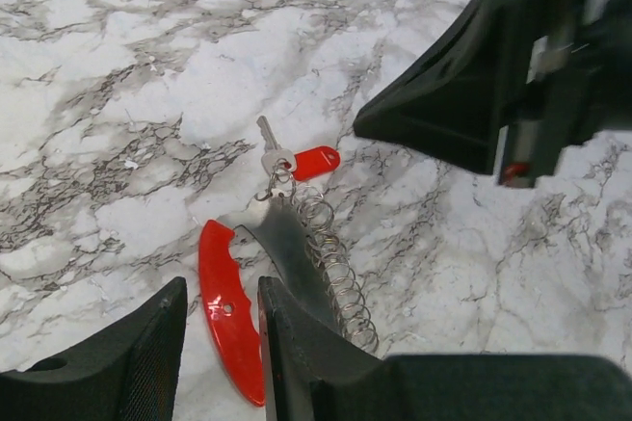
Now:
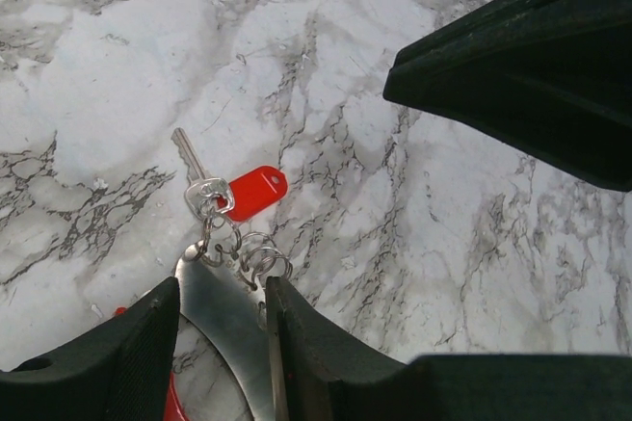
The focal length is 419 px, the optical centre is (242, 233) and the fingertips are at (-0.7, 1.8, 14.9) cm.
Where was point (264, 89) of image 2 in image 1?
[331, 93]
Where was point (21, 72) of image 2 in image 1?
[166, 77]
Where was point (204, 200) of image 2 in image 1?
[275, 164]
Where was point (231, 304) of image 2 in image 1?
[286, 233]
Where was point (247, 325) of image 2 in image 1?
[295, 248]
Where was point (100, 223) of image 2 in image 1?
[203, 169]
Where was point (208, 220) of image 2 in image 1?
[276, 177]
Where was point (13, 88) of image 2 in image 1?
[160, 86]
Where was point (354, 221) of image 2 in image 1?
[396, 194]
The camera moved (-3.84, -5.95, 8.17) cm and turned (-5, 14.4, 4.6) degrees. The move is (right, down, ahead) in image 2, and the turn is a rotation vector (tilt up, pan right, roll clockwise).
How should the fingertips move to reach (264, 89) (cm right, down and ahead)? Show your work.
Match in image 1: (331, 93)
Lens distortion: small
Corrected for the turn = (331, 93) rotated by (5, -14.4, -4.6) degrees = (212, 51)
Shift in x = 212 - 264 = -52 px
Pixels from centre = 212 - 242 = -30 px
Depth = (focal length × move right - pixels from centre × move ahead) / shift = (419 × (-3.84) - (-30) × 8.17) / (-52) = (-1608.96 - (-245.1)) / (-52) = -1363.86 / (-52) = 26.2 cm
Right of the camera = (x - centre x) × depth / focal length = (264 - 242) × 26.2 / 419 = 1.4 cm
Down from the camera = (y - centre y) × depth / focal length = (89 - 233) × 26.2 / 419 = -9.0 cm
From the fingertips = (right, down, depth) - fingertips = (1.4, -9.0, 26.2) - (-0.7, 1.8, 14.9) = (2.1, -10.8, 11.3) cm
Between the fingers? no
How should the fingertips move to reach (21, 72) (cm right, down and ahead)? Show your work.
Match in image 1: (166, 77)
Lens distortion: small
Corrected for the turn = (166, 77) rotated by (5, -14.4, -4.6) degrees = (28, 30)
Shift in y = 30 - 72 = -42 px
Pixels from centre = 30 - 233 = -203 px
Depth = (focal length × move down - pixels from centre × move ahead) / shift = (419 × (-5.95) - (-203) × 8.17) / (-42) = (-2493.05 - (-1658.51)) / (-42) = -834.54 / (-42) = 19.9 cm
Right of the camera ≈ -10.7 cm
Down from the camera ≈ -7.7 cm
From the fingertips = (right, down, depth) - fingertips = (-10.7, -7.7, 19.9) - (-0.7, 1.8, 14.9) = (-10.0, -9.5, 5.0) cm
Between the fingers? no
